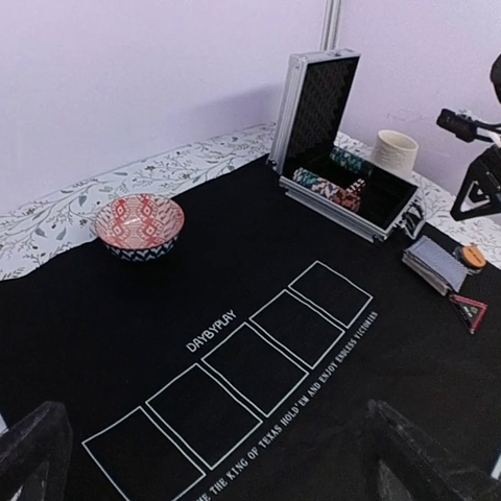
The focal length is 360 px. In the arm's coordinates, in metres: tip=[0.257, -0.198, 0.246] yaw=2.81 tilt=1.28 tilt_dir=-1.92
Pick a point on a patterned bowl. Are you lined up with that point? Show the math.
Patterned bowl: at (138, 227)
Where the gripper would land if it went straight down: below the picture
Offset right in the picture ≈ -0.096 m
Offset up in the picture ≈ 0.358 m
Picture right, in the arm's axes = (cos(yaw), sin(yaw)) = (cos(2.81), sin(2.81)) = (-0.946, 0.326)
Picture up, in the arm's axes = (-sin(yaw), cos(yaw)) = (-0.326, -0.946)
Move = offset right × picture right + offset up × picture up = -0.096 × (-0.946, 0.326) + 0.358 × (-0.326, -0.946) = (-0.026, -0.370) m
New position = tip + move = (0.257, -0.198) + (-0.026, -0.370) = (0.231, -0.568) m
Length of the move = √((-0.026)² + (-0.370)²) = 0.371 m
Lined up (within 0.02 m)? 0.371 ≥ 0.02, so no
